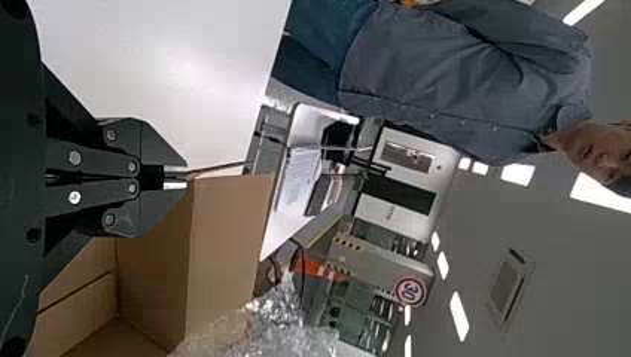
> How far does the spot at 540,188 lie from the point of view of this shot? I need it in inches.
Approximately 150.9 in
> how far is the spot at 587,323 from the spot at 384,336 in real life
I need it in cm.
Approximately 712.3 cm
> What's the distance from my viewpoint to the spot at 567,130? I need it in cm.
Approximately 85.2 cm
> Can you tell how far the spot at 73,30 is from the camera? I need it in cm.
Approximately 24.7 cm
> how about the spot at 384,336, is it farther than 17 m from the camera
No
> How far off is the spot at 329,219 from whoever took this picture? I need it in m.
Approximately 7.079 m
